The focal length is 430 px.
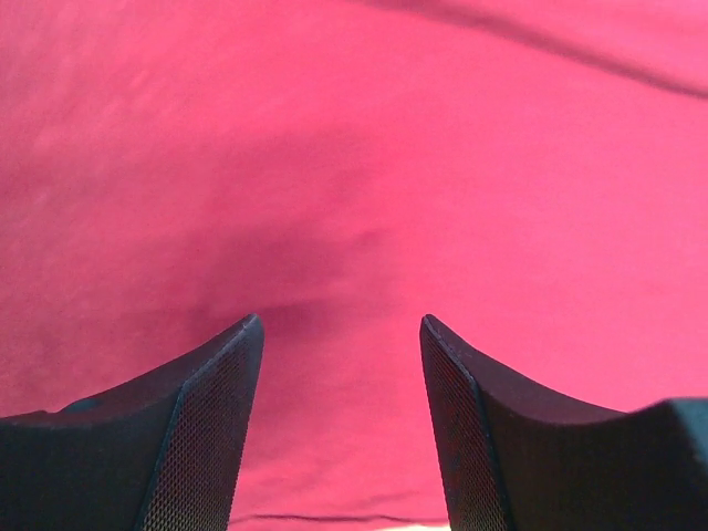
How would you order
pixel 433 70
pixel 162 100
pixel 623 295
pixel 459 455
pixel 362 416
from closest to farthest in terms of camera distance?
pixel 459 455 < pixel 162 100 < pixel 433 70 < pixel 362 416 < pixel 623 295

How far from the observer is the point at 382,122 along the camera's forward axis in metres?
0.181

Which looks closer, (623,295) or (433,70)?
(433,70)

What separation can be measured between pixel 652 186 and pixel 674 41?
0.239ft

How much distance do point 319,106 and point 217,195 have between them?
0.053 m

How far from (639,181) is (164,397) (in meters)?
0.249

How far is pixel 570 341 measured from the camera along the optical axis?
0.235 m

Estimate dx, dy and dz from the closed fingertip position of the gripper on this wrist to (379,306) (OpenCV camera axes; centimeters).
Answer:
(1.7, -0.2, 4.8)

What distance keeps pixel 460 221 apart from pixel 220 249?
0.351 ft

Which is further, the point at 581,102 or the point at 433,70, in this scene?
the point at 581,102

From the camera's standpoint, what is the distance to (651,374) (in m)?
0.260

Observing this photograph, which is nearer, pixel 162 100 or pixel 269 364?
pixel 162 100

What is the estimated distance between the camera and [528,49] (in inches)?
7.65

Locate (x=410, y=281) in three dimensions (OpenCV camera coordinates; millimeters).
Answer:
(25, 5, 199)

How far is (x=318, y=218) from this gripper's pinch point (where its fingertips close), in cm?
5.2

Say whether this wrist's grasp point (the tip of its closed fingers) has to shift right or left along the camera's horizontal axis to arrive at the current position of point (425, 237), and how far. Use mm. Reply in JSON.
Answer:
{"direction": "right", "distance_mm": 37}

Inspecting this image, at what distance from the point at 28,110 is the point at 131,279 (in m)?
0.066

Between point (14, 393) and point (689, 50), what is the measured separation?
0.347 meters

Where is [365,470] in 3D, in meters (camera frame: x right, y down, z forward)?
(0.004, 0.098, 0.212)

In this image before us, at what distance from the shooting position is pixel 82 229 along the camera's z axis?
15.7 centimetres

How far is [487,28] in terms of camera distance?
187 millimetres

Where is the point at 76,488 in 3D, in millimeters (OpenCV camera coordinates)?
(-37, 29, 57)

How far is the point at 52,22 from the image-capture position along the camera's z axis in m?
0.143

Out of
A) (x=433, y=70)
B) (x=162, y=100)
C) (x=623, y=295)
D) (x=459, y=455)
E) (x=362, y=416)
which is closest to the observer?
(x=459, y=455)

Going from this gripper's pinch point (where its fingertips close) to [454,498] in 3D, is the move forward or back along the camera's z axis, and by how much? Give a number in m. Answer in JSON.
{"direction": "back", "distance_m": 0.050}

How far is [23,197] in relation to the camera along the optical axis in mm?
150

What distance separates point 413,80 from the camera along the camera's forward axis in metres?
0.181
